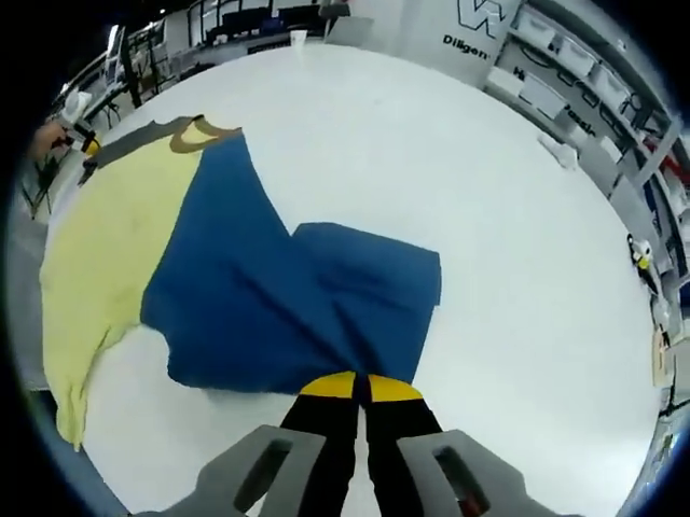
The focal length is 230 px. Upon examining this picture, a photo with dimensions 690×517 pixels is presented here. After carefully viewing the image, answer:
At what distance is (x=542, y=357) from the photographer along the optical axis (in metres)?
0.141

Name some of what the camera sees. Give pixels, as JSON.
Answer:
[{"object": "white wall panel", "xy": [474, 24]}]

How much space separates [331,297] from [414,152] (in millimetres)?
190

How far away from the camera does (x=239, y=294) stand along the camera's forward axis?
12.7 cm

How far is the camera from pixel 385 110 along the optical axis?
0.887 ft

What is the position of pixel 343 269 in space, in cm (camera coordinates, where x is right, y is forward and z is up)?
(-0.9, 14.2, 0.0)

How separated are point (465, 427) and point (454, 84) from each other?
77.7 centimetres

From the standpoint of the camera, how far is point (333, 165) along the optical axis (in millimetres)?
196

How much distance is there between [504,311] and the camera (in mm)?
154

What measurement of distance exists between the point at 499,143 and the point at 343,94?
277 mm

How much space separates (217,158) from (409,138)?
0.217 metres

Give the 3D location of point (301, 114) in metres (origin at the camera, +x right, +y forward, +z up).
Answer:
(-0.073, 0.238, 0.200)

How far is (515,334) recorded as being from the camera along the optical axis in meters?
0.147

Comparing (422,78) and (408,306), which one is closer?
(408,306)

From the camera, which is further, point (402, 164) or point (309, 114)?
point (309, 114)

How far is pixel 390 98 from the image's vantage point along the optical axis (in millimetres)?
300

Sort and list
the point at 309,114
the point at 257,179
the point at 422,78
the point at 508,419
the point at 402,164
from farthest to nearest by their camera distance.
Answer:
the point at 422,78 > the point at 309,114 > the point at 402,164 > the point at 257,179 > the point at 508,419

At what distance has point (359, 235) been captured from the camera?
157 millimetres
